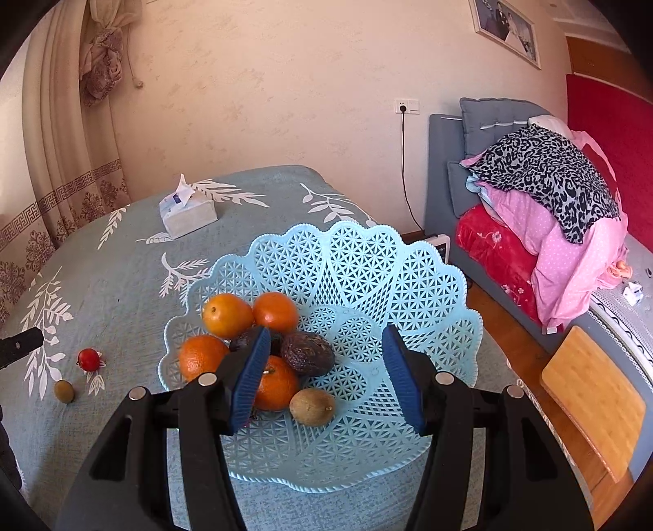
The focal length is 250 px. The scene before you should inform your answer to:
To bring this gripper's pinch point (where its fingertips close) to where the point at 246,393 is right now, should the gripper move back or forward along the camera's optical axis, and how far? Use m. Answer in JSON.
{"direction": "back", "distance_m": 0.050}

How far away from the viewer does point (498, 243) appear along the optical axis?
102.4cm

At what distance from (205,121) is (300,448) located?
1.25m

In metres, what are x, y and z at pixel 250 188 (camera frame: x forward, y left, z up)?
(0.516, 0.159, 0.173)

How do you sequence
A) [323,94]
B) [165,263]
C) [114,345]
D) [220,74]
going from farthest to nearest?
1. [323,94]
2. [220,74]
3. [165,263]
4. [114,345]

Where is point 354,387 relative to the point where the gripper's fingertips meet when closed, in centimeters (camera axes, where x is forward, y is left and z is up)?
(3.3, -2.0, -4.8)

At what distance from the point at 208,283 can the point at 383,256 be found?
0.16m

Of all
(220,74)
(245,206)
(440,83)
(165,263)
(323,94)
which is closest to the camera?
(165,263)

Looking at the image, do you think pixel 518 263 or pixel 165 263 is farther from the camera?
pixel 518 263

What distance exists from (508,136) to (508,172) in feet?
1.03

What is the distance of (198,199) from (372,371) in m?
0.38

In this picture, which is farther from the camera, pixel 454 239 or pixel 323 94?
pixel 454 239

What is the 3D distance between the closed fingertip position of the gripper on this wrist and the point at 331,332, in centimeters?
7.6

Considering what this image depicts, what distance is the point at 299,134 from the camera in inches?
43.62

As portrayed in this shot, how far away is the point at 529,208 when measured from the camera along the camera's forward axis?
0.82m

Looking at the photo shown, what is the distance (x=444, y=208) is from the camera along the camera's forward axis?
1378 mm

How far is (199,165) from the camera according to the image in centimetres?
103.3

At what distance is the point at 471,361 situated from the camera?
0.11 meters

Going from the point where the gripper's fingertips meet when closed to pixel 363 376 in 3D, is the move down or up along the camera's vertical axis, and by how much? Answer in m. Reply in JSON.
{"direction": "down", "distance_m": 0.042}

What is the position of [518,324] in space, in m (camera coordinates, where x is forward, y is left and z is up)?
(0.985, -1.010, -0.294)

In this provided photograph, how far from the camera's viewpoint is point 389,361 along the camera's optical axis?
10.2 cm

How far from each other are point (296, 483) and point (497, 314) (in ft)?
4.48

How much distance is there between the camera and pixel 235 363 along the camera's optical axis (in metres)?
0.09

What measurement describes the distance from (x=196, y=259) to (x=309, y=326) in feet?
0.68

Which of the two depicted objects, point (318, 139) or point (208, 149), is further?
point (318, 139)

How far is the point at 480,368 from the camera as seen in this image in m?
0.16

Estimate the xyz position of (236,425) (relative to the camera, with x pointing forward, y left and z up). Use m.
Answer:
(0.064, 0.027, -0.049)
